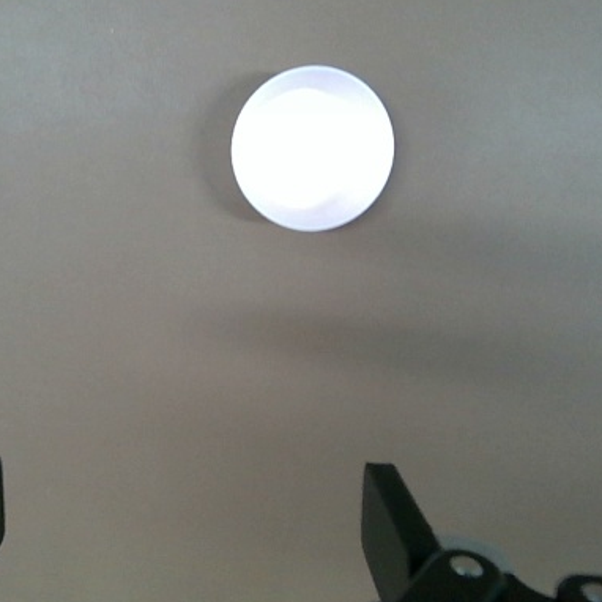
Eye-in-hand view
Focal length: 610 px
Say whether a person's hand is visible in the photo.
No, there is no hand visible.
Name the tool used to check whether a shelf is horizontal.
A spirit level
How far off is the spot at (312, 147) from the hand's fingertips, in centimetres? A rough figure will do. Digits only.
36
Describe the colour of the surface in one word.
Brown
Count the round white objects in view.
There is one round white object.
